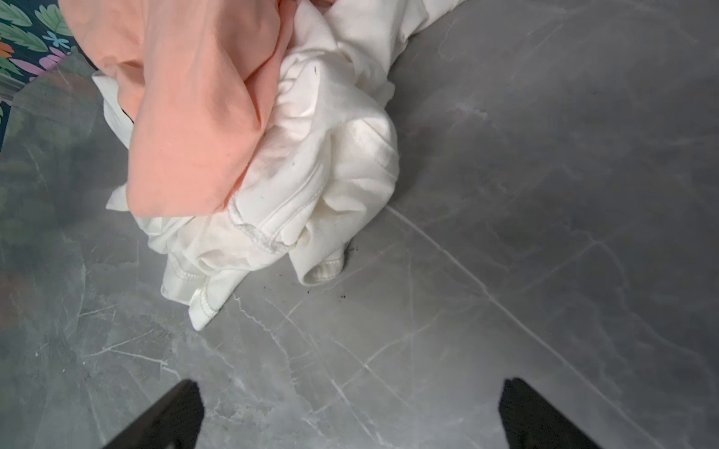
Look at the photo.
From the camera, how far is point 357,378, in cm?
It's about 17.1 centimeters away.

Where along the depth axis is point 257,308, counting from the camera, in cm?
Roughly 20.9 centimeters.

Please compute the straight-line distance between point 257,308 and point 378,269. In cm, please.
9.3 centimeters or so.

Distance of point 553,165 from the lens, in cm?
14.8 centimeters or so.

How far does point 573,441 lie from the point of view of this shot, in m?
Around 0.068 meters.

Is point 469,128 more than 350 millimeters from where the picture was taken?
No.

